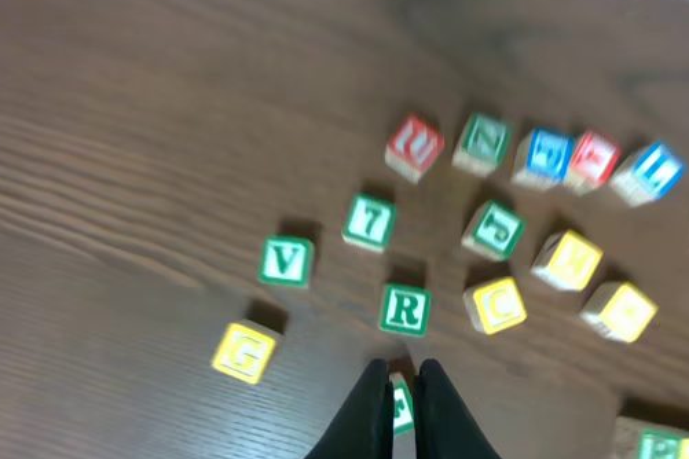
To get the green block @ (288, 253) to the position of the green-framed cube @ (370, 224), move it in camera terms 53 mm to the right, 19 mm up and 8 mm forward.
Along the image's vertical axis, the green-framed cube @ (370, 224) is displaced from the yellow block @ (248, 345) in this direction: up.
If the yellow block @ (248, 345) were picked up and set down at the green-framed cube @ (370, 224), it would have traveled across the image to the right.
